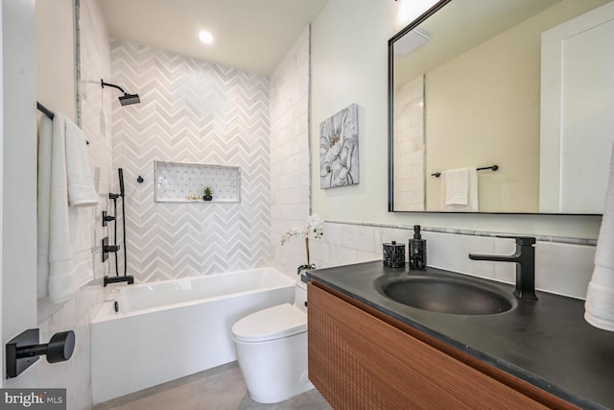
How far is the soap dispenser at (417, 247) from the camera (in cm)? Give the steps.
Opposite edges: (417, 224), (417, 270)
Real size ≈ 20.9 cm
Apparent size = 270 − 224 = 46 px
Focal length ≈ 250 px
Depth = focal length × real size ÷ apparent size = 250 × 20.9 ÷ 46 = 113.6 cm
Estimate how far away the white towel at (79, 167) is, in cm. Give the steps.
Opposite edges: (68, 119), (77, 206)
Real size ≈ 36.3 cm
Apparent size = √((77 − 68)² + (206 − 119)²) = 87 px
Depth = focal length × real size ÷ apparent size = 250 × 36.3 ÷ 87 = 104.3 cm
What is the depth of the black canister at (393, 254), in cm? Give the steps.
Opposite edges: (393, 241), (393, 268)
Real size ≈ 13.3 cm
Apparent size = 268 − 241 = 27 px
Depth = focal length × real size ÷ apparent size = 250 × 13.3 ÷ 27 = 123.1 cm
